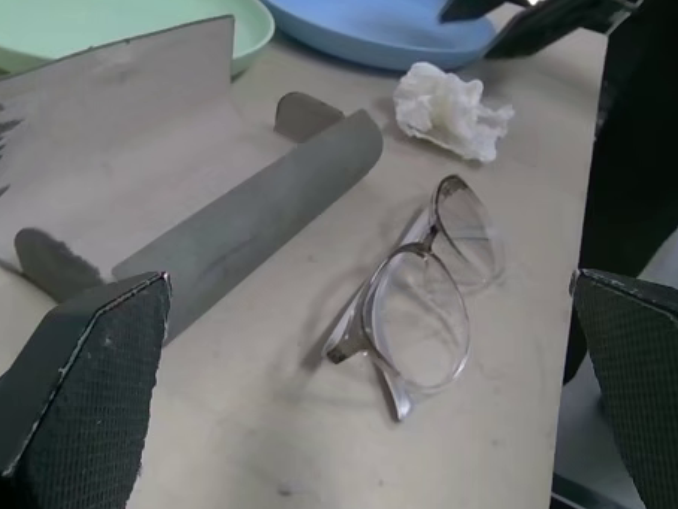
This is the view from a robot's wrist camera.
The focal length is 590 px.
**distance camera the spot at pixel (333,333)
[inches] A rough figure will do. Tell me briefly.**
Around 8 in.

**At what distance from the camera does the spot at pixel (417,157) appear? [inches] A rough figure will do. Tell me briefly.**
About 12 in from the camera.

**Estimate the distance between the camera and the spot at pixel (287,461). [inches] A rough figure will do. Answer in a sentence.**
The spot at pixel (287,461) sits about 6 in away.

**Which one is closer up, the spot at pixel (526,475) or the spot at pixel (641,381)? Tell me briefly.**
The spot at pixel (641,381), by the look of it.

